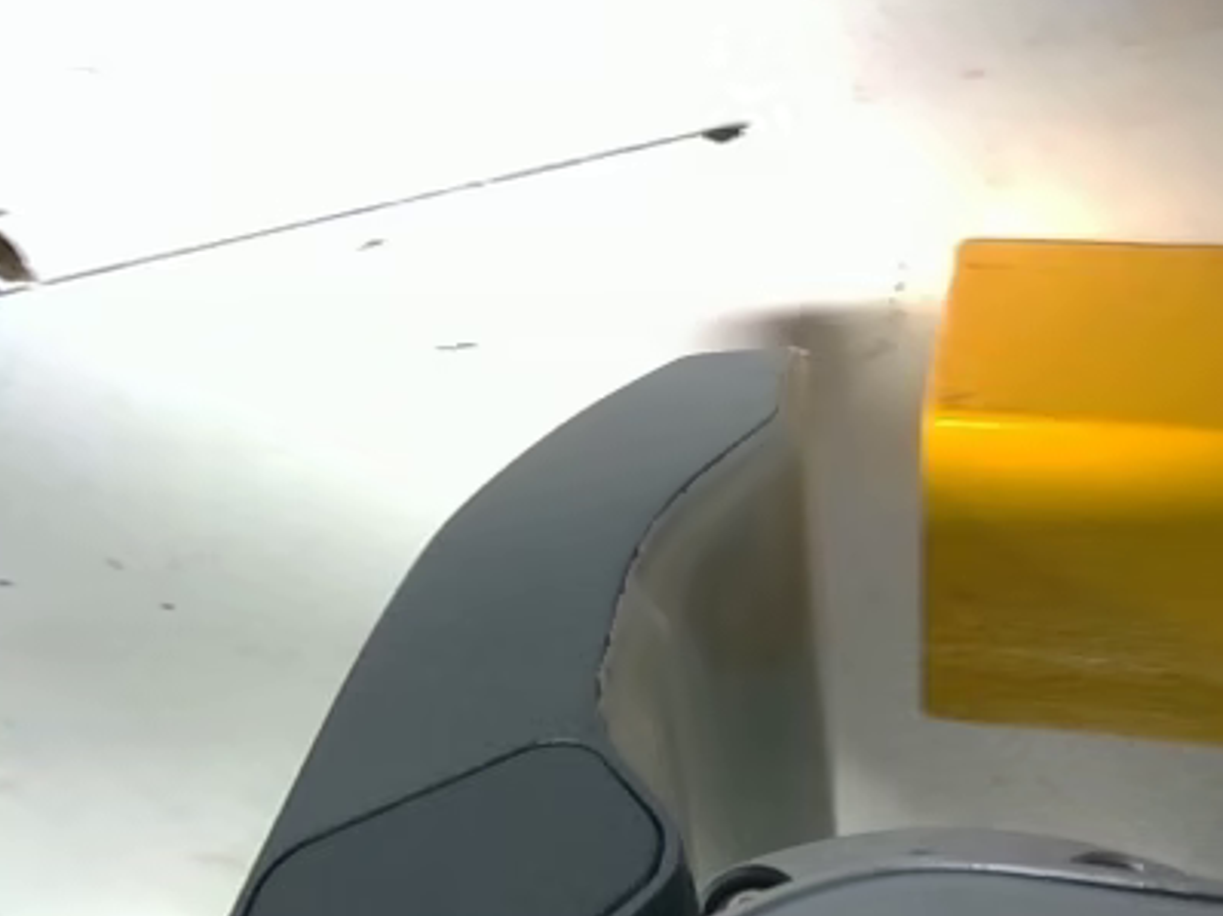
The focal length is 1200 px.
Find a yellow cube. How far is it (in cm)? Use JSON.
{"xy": [1144, 491], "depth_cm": 11.0}
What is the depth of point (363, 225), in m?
0.16
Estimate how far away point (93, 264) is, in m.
0.17
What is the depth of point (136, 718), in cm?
23.2
